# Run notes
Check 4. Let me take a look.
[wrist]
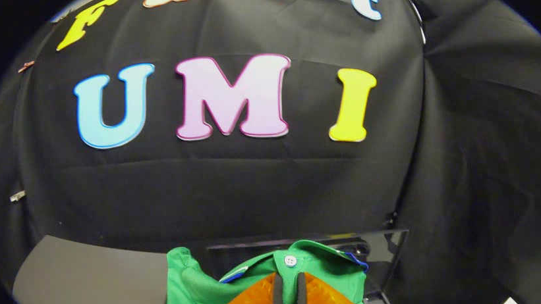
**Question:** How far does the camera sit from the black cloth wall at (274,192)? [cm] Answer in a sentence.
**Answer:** That's 73.7 centimetres.

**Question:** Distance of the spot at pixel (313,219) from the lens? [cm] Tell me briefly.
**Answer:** Approximately 78.0 centimetres.

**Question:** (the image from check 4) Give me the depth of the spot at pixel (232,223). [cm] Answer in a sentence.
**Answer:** The camera is 73.2 centimetres from the spot at pixel (232,223).

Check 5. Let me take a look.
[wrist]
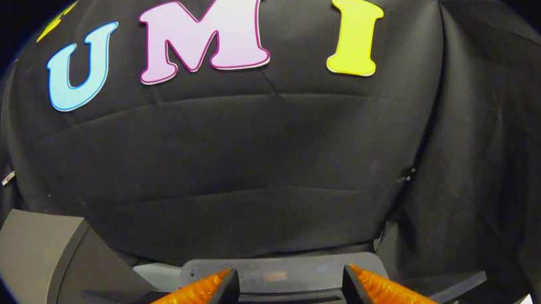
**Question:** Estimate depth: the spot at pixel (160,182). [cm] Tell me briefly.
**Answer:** Roughly 63.2 centimetres.

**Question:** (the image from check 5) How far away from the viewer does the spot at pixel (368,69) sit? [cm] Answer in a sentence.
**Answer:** I'd estimate 55.1 centimetres.

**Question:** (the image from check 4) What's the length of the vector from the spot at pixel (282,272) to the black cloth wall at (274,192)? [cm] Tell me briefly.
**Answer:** About 61.9 centimetres, straight-line.

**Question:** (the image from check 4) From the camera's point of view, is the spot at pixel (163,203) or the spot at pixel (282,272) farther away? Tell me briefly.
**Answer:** Probably the spot at pixel (163,203).

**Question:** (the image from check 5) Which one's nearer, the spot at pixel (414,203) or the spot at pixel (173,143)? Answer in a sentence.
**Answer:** The spot at pixel (173,143) is closer.

